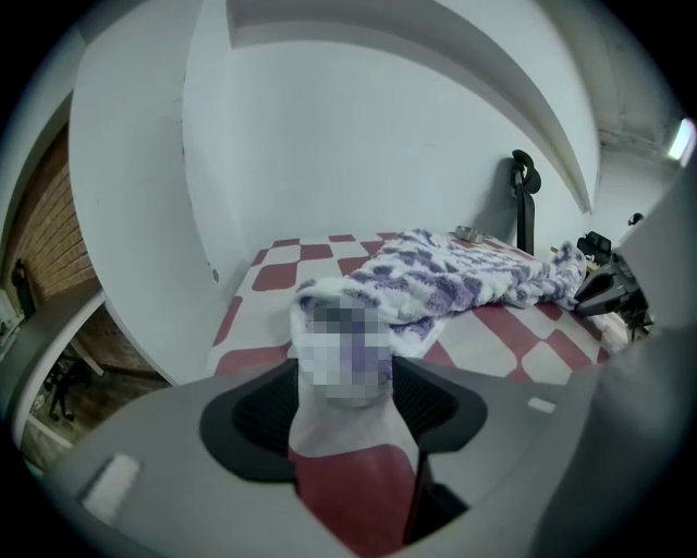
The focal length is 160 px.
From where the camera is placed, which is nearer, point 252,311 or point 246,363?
point 246,363

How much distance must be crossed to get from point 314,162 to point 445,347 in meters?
0.47

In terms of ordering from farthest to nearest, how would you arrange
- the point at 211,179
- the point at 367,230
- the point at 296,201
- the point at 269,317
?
1. the point at 367,230
2. the point at 296,201
3. the point at 211,179
4. the point at 269,317

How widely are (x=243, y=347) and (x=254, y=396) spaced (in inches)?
4.28

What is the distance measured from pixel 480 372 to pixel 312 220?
0.47 m

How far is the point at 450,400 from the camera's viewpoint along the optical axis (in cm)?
4.4

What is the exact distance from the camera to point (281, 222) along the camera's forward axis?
423 mm

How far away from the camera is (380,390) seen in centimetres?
10.2

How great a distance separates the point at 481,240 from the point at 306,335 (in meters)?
0.57

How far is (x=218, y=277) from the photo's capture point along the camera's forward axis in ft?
0.92

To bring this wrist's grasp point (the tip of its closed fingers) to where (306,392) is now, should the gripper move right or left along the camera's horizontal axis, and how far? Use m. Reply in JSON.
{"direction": "left", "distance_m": 0.035}

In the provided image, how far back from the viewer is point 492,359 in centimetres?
11.7

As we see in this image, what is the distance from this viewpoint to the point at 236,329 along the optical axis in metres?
0.15

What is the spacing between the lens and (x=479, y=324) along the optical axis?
157 mm

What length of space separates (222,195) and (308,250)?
0.25m

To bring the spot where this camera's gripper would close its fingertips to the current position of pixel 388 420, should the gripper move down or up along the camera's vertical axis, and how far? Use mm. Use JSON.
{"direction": "down", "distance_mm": 40}

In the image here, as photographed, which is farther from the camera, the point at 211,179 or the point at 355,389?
the point at 211,179

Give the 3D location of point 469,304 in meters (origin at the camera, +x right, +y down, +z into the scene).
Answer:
(0.145, 0.030, 0.168)

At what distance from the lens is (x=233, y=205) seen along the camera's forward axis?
35.8cm

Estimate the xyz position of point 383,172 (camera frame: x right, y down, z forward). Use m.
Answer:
(0.104, -0.310, 0.421)

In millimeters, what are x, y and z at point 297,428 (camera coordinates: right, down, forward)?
(-32, 96, 82)

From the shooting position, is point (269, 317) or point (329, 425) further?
point (269, 317)

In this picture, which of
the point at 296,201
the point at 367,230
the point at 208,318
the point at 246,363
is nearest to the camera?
the point at 246,363

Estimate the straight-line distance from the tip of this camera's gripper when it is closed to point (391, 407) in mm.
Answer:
44

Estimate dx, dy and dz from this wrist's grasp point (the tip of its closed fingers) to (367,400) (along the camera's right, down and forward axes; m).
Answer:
(0.004, 0.023, -0.021)

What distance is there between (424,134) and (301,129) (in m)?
0.36

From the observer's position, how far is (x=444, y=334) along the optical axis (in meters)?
0.15
